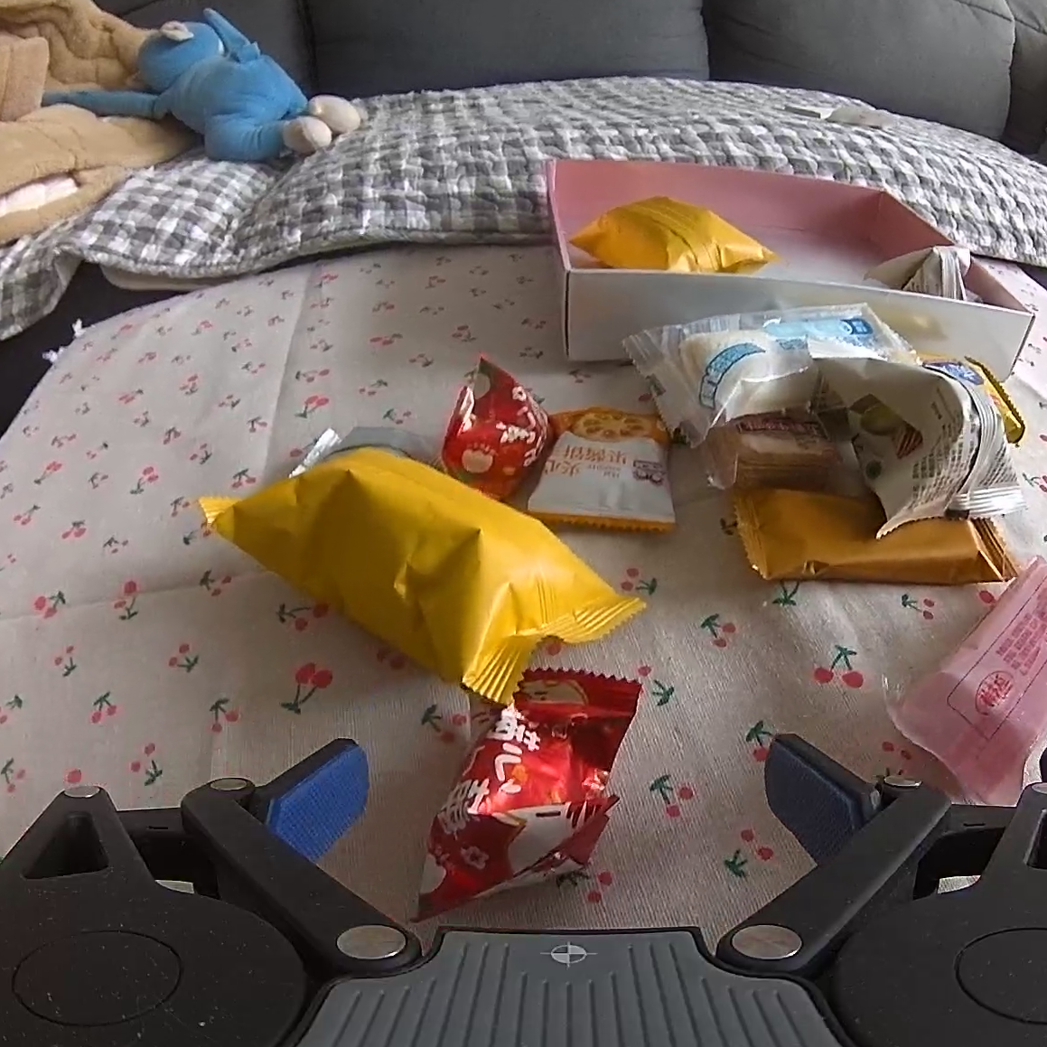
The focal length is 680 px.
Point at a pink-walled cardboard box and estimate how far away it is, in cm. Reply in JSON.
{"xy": [827, 233], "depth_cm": 42.9}
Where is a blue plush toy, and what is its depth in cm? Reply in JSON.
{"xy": [210, 79], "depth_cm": 51.5}
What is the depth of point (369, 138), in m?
0.49
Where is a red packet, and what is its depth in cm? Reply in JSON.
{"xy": [526, 812], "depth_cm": 13.3}
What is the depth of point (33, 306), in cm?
38.0
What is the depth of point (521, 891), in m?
0.15
